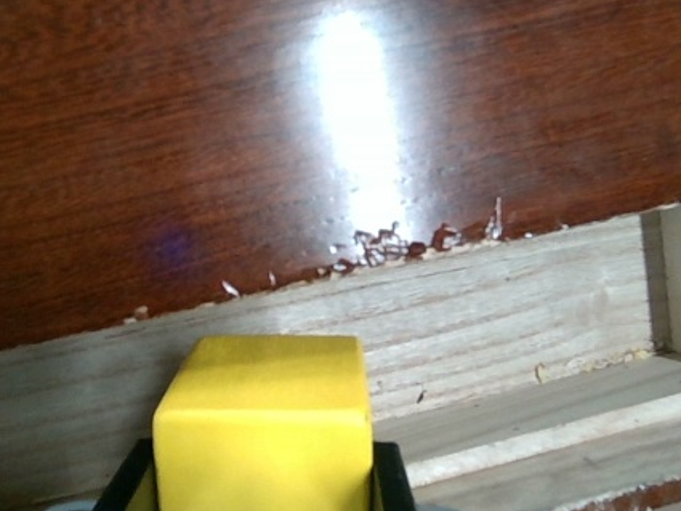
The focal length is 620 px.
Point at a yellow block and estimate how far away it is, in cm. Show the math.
Pixel: (263, 460)
Edges: (154, 466), (372, 466)
Size in pixels = 372 - 154 = 218 px
Actual size ~ 4.9 cm
Depth = focal length * actual size / size in pixels = 620 * 4.9 / 218 = 13.9 cm
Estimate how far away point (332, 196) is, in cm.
15.1
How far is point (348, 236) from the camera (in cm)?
15.2
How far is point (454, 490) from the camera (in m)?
0.21
